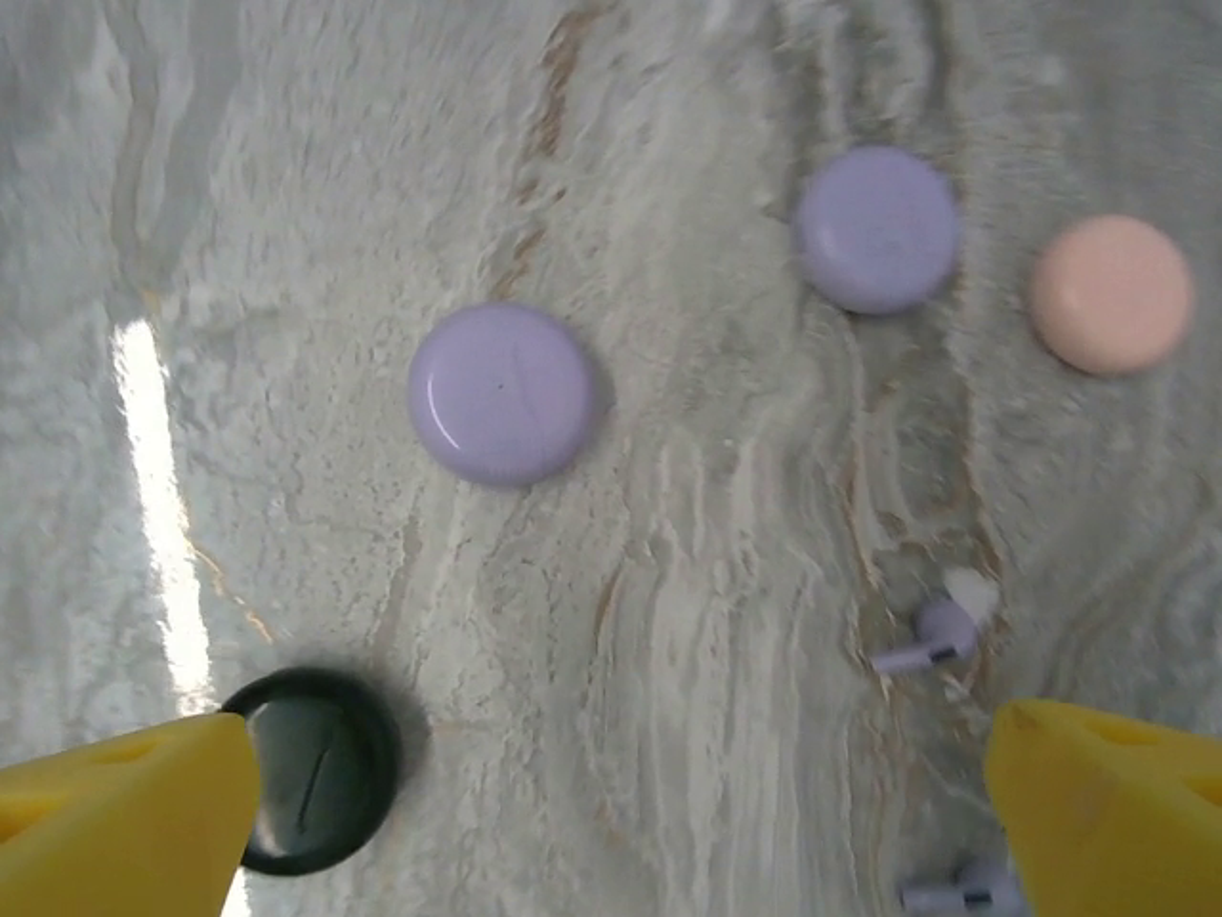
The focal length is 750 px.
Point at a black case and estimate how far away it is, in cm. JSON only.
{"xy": [316, 765], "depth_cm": 18.2}
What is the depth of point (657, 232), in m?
0.22
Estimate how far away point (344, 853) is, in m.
0.18
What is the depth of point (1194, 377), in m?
0.25
